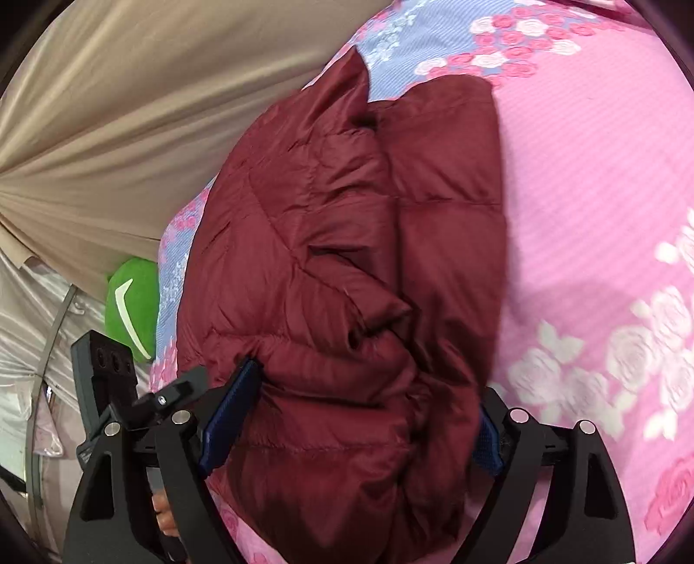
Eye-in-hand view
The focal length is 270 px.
**At which pixel can you see a green cushion, and how far away, in cm? Write NOT_FOUND for anything that's not in the picture.**
[135, 300], 68.0 centimetres

**Which is closer: the spot at pixel [399, 380], the spot at pixel [166, 473]? Reply in plain English.**
It looks like the spot at pixel [166, 473] is nearer.

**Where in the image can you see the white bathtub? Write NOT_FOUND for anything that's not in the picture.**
NOT_FOUND

